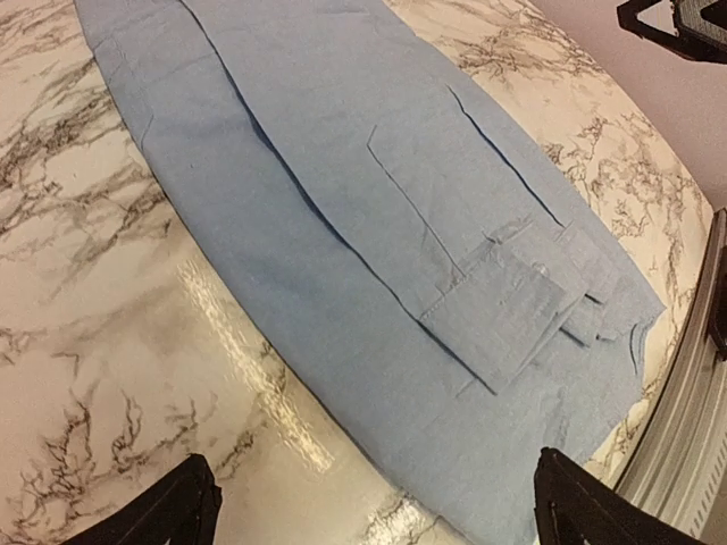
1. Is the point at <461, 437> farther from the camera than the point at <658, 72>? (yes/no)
No
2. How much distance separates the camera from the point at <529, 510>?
Around 18.0 centimetres.
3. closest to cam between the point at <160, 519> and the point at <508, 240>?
That would be the point at <160, 519>.
